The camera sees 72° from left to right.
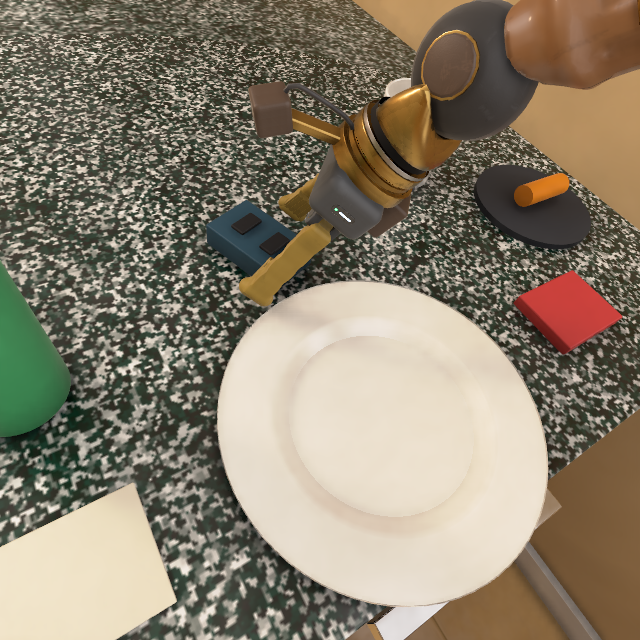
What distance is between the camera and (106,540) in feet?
0.906

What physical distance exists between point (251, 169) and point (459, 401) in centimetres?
34.6

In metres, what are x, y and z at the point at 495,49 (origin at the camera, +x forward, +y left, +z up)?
(0.223, -0.089, 0.138)

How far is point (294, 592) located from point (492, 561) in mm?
132

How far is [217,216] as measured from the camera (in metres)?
0.460

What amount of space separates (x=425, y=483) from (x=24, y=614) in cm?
26.3

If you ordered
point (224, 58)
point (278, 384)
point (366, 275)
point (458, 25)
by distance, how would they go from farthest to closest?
point (224, 58) > point (366, 275) > point (278, 384) > point (458, 25)

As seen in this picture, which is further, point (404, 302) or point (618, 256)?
point (618, 256)

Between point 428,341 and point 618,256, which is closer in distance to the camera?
point 428,341

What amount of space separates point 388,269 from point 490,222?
0.546ft

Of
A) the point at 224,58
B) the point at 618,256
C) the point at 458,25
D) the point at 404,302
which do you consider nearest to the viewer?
the point at 458,25

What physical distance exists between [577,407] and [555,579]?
969 mm

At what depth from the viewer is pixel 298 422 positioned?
1.110 ft

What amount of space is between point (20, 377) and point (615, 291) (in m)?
0.567

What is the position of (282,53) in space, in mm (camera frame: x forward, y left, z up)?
(690, 59, 420)

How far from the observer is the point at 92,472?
0.981 ft

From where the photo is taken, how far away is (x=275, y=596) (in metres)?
0.275

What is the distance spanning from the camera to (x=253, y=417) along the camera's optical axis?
32.3cm

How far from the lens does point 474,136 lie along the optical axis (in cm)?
25.9

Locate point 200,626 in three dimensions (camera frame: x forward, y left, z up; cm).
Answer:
(26.1, 7.1, -18.3)

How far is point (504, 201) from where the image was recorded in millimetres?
542

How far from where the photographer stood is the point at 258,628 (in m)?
0.264

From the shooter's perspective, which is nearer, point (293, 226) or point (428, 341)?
point (428, 341)
